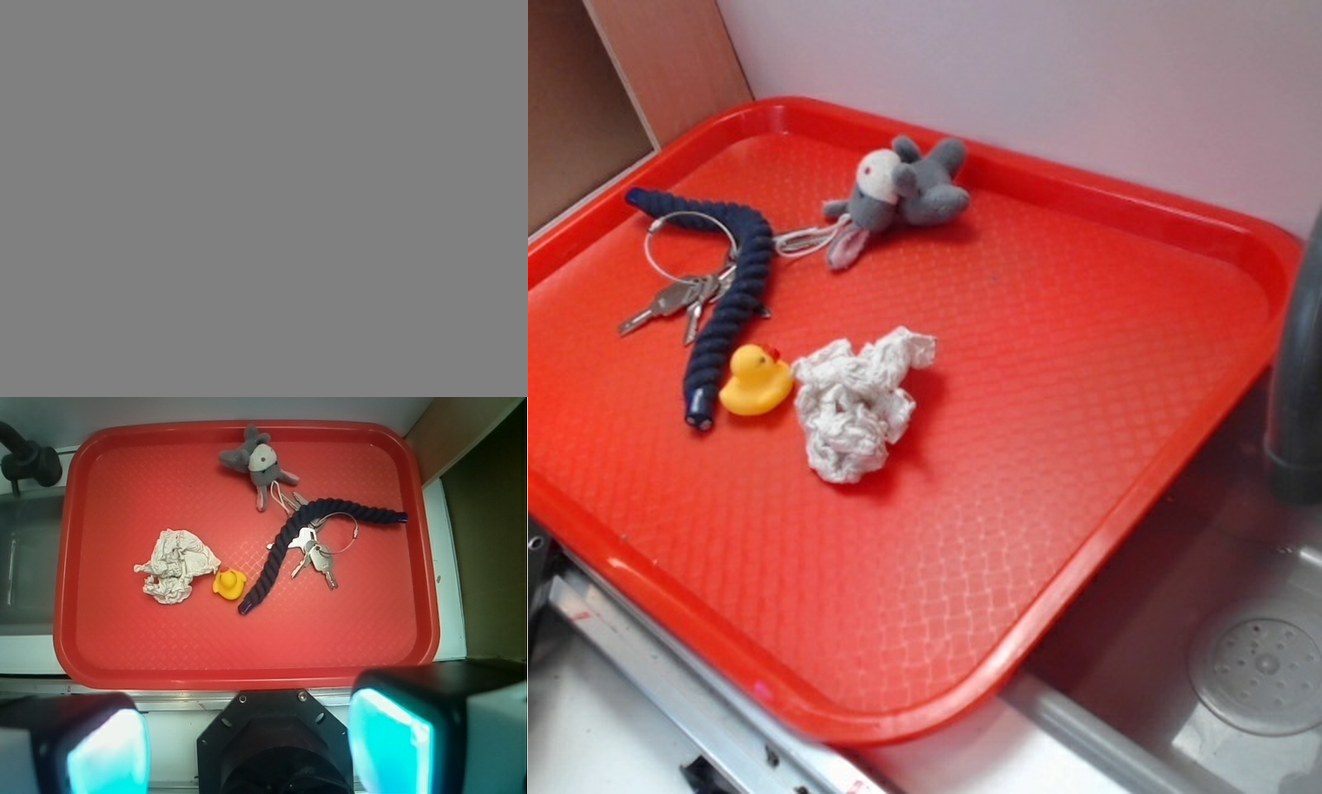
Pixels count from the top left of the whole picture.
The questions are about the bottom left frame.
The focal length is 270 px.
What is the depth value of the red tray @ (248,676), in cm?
27.4cm
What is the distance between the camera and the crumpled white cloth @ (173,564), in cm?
27.6cm
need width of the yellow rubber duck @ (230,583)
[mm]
32mm
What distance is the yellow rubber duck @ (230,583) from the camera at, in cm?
27.8cm
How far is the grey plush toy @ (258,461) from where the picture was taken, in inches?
11.0in
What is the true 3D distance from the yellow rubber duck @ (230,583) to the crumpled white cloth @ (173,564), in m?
0.061m
